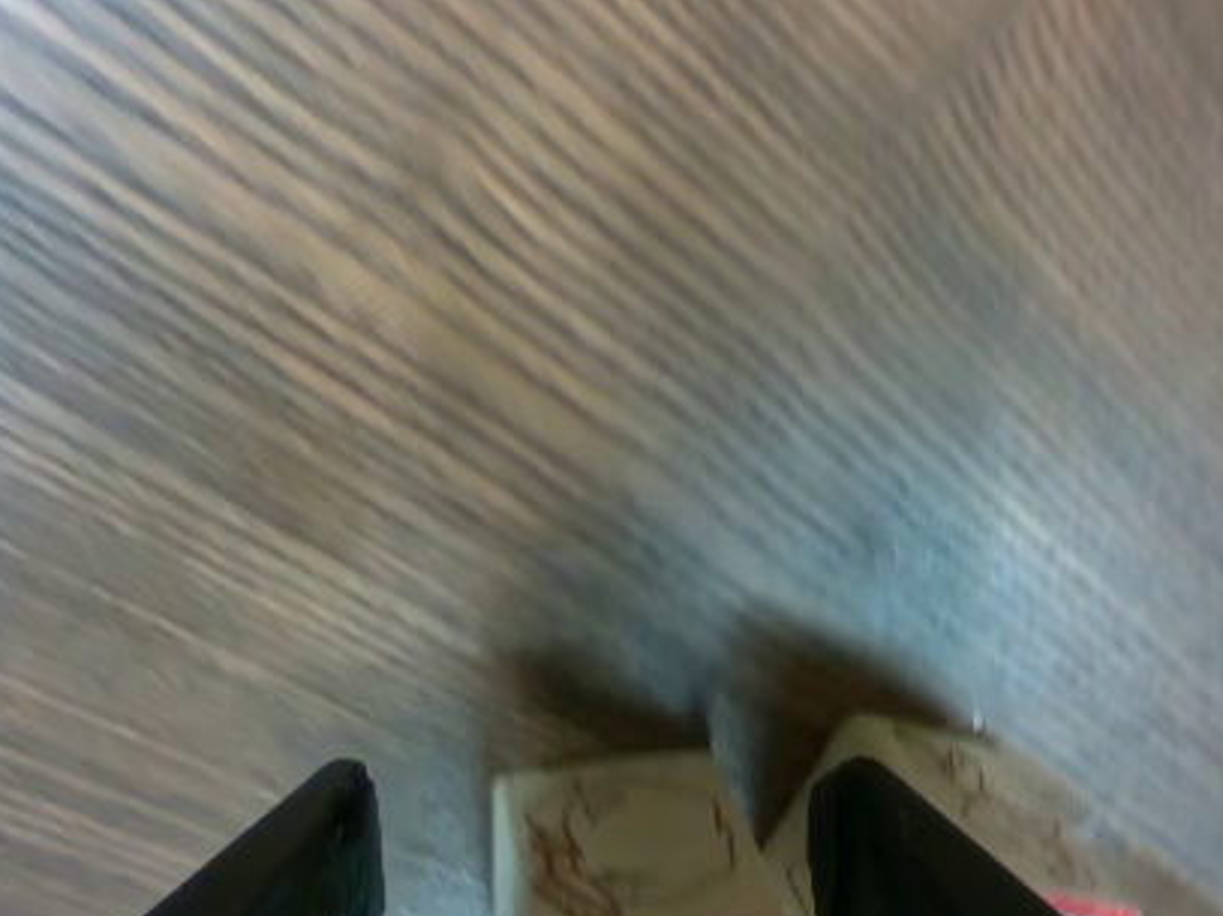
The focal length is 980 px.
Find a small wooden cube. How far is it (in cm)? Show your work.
Location: (641, 899)
Endpoints: (494, 878), (773, 878)
Size in the image = 773 − 494 = 279 px
True size ≈ 3.2 cm
Depth = focal length × true size ÷ size in the image = 980 × 3.2 ÷ 279 = 11.2 cm
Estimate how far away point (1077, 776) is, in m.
0.150
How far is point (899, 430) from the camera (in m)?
0.120
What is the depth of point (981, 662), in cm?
13.7
